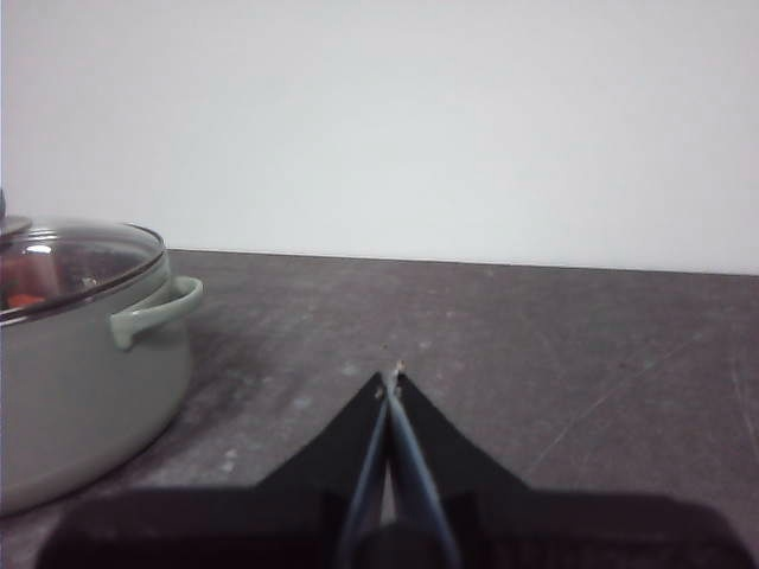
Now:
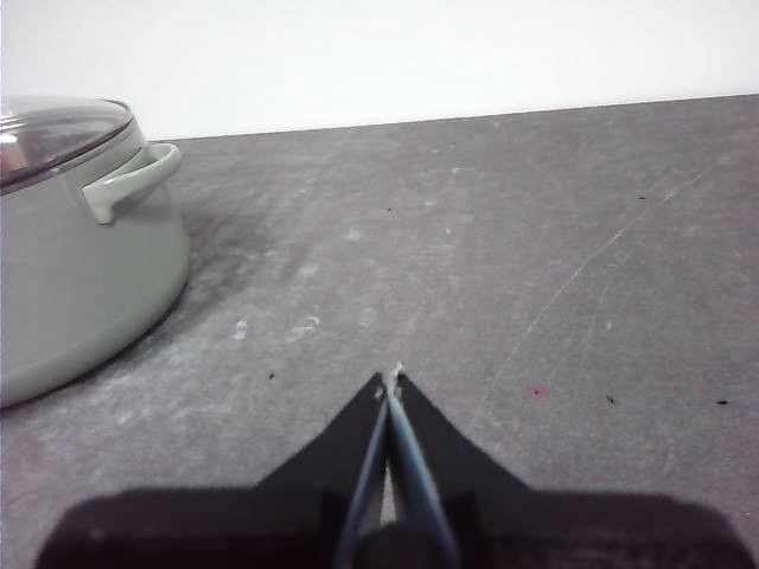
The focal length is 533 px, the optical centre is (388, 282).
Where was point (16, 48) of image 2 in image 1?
[54, 151]
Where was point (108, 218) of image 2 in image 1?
[128, 345]
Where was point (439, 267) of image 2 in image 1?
hidden
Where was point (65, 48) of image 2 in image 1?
[102, 158]
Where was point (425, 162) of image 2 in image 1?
[422, 303]
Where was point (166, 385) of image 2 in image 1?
hidden
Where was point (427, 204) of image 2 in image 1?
[421, 345]
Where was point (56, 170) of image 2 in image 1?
[89, 299]
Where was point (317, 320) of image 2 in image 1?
hidden
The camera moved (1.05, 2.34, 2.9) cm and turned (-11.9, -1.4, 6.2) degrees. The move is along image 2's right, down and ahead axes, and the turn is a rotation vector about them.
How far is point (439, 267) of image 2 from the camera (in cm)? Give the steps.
Match in image 1: hidden, so can't triangulate
Depth ≈ 41.8 cm
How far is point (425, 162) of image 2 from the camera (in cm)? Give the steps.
Match in image 1: (422, 303)
Lens distortion: small
Without the rotation = (422, 303) rotated by (11.9, 1.4, -6.2) degrees = (432, 187)
Shift in y = 187 - 162 = 25 px
Pixels from centre = 187 - 282 = -95 px
Depth = (focal length · move down - pixels from centre · move ahead) / shift = (533 · 2.34 - (-95) · 2.9) / 25 = (1247.22 - (-275.5)) / 25 = 1522.72 / 25 = 60.9 cm
